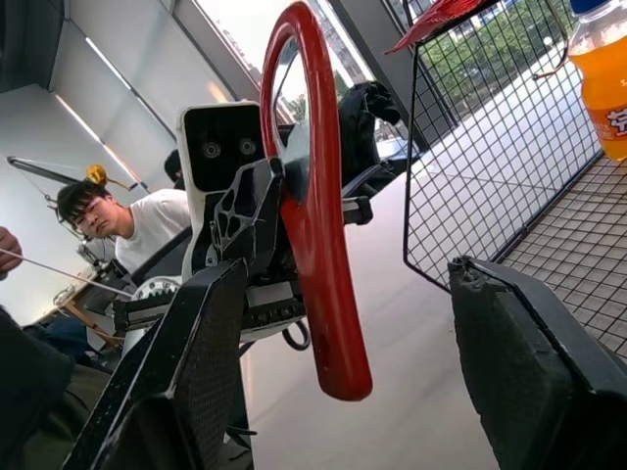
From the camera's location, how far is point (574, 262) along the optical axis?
28.6cm

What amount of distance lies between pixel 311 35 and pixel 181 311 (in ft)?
0.210

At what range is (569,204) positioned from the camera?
33.5cm

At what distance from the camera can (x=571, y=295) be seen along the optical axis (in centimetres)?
26.9

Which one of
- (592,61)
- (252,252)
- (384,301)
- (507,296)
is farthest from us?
(384,301)

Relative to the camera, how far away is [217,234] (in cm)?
16.2

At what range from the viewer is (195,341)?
0.217 feet

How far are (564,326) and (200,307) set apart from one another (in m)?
0.064

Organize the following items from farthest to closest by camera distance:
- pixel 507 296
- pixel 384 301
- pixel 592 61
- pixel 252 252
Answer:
pixel 384 301 > pixel 592 61 > pixel 252 252 > pixel 507 296

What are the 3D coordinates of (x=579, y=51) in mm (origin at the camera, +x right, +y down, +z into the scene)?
(215, -146, 302)

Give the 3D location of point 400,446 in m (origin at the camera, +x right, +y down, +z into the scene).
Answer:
(0.063, 0.145, 0.264)

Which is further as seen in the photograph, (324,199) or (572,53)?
(572,53)

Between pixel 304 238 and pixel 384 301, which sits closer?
pixel 304 238

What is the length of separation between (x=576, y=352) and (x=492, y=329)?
0.056 ft

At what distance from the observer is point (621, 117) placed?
0.992 ft

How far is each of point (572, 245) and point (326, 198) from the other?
30.0 centimetres

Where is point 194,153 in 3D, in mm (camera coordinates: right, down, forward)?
(-56, -41, 191)

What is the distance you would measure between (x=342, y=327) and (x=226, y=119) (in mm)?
145

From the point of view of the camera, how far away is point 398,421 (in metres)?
0.281

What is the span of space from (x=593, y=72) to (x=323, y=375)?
0.349 meters

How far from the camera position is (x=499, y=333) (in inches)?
2.89

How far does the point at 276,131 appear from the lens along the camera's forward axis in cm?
12.0
